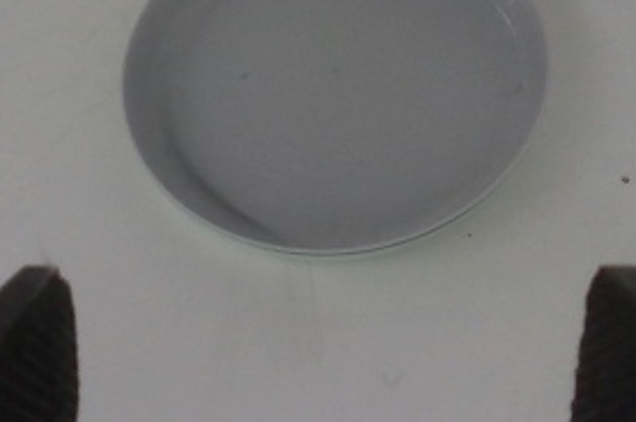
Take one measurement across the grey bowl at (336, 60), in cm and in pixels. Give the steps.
True size ≈ 17.8 cm
Edges: (125, 79), (545, 79)
Apparent size = 545 - 125 = 420 px
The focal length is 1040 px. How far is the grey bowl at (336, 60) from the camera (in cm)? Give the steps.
Depth = focal length * true size / apparent size = 1040 * 17.8 / 420 = 44.1 cm
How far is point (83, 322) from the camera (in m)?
0.404
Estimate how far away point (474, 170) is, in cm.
41.5
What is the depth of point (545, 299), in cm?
38.6
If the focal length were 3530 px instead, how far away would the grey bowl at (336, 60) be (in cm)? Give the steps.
Depth = focal length * true size / apparent size = 3530 * 17.8 / 420 = 149.6 cm
